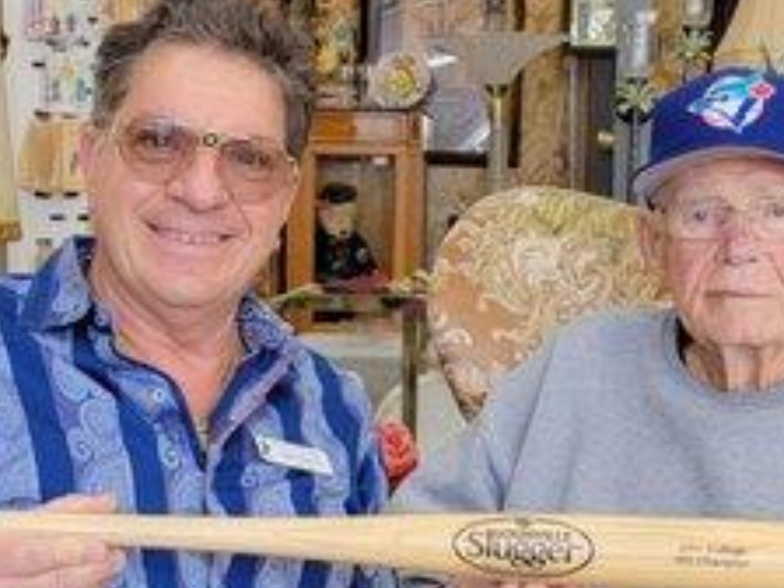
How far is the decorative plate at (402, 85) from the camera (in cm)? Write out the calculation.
Edge pixels: (365, 81), (432, 81)
Physical size ≈ 21.3 cm
Size in the image = 432 − 365 = 67 px
Focal length ≈ 1830 px
Distance = focal length × physical size ÷ size in the image = 1830 × 21.3 ÷ 67 = 581.8 cm
